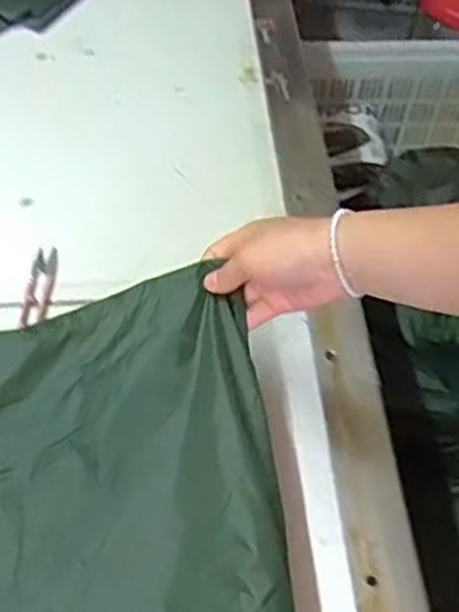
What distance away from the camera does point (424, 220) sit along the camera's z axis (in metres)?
0.438

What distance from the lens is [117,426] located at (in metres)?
0.500

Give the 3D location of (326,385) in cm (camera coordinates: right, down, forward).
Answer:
(7.8, 6.6, 59.8)

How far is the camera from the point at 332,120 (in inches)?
64.07

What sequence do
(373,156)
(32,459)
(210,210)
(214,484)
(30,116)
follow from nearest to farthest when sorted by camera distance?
(214,484) < (32,459) < (210,210) < (30,116) < (373,156)

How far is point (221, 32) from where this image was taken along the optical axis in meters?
0.885

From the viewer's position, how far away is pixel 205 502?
0.459 meters

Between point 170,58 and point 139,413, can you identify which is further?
point 170,58

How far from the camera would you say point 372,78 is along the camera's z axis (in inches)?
68.02

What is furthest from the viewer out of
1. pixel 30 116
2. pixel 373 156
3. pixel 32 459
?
pixel 373 156

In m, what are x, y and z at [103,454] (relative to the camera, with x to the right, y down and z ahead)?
(-0.087, 0.103, 0.494)

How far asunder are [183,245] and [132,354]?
19.8 cm

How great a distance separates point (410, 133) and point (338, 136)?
1.086ft

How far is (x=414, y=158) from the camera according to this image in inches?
47.77

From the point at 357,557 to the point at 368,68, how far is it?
1.450m

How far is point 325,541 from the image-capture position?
1.689 feet

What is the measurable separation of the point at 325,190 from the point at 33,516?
42.7cm

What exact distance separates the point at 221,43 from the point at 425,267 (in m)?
0.539

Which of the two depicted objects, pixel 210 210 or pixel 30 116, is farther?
pixel 30 116

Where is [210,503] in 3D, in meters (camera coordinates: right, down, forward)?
(-0.012, 0.126, 0.456)

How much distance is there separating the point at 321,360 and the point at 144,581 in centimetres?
24.3

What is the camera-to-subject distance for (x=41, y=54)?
33.45 inches

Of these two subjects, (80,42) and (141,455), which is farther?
(80,42)
